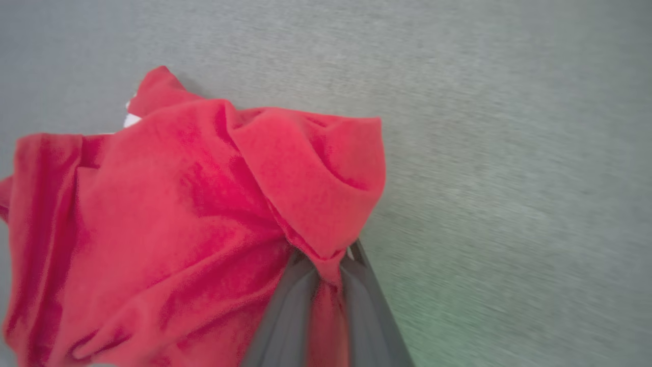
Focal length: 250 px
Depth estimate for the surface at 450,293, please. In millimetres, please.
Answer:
128 mm
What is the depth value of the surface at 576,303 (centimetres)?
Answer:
12.0 cm
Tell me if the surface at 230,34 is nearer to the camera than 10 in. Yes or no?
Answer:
yes
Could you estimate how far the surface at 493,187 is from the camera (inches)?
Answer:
5.4 in
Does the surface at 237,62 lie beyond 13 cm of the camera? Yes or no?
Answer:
yes
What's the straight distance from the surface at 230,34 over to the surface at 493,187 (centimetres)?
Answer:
21.0 cm
